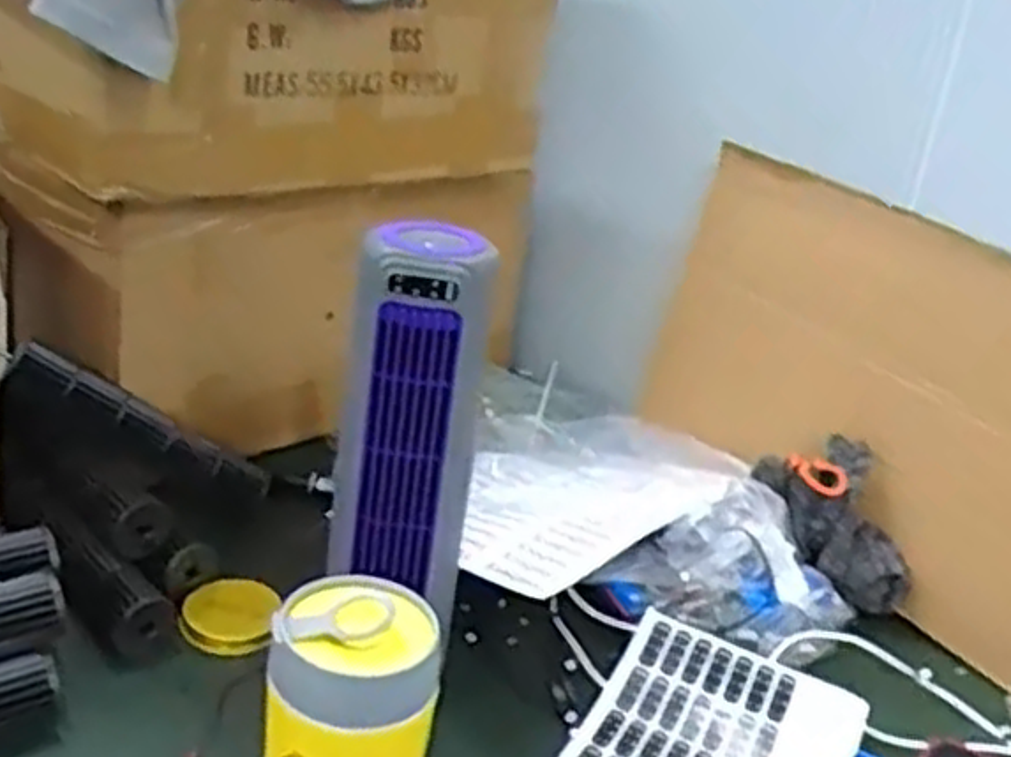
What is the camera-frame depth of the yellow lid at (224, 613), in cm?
80.0
